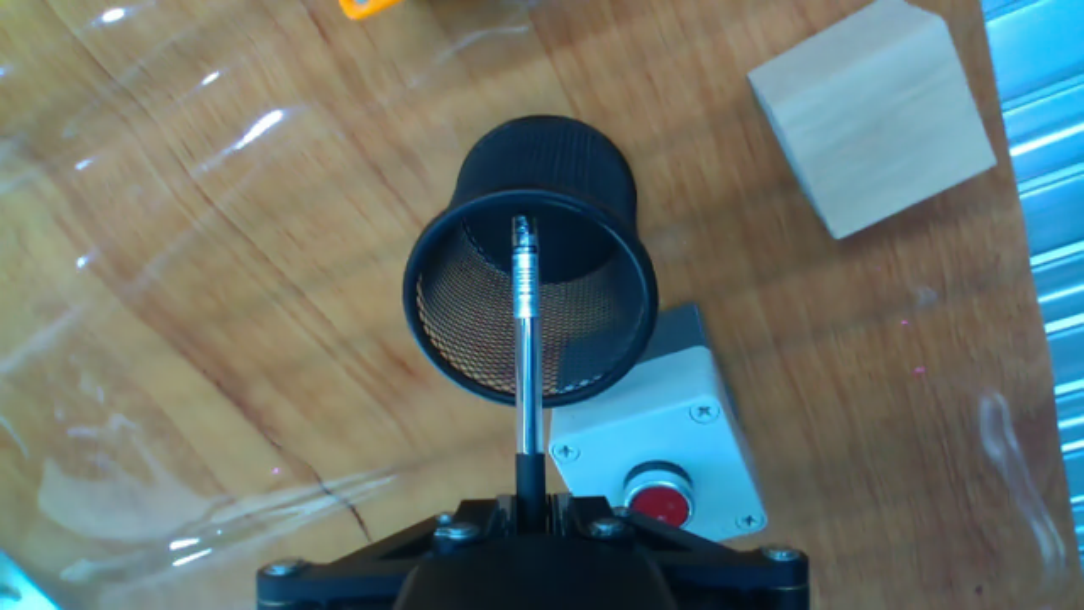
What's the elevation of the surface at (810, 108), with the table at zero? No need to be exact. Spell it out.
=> six centimetres
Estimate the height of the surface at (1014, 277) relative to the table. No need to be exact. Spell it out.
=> zero centimetres
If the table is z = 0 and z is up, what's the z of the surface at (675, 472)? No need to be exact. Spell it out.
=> nine centimetres
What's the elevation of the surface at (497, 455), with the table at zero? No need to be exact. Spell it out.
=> zero centimetres
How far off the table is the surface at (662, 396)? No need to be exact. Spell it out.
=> seven centimetres
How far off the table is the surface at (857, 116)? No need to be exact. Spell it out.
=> six centimetres
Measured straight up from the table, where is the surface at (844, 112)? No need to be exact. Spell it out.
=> six centimetres
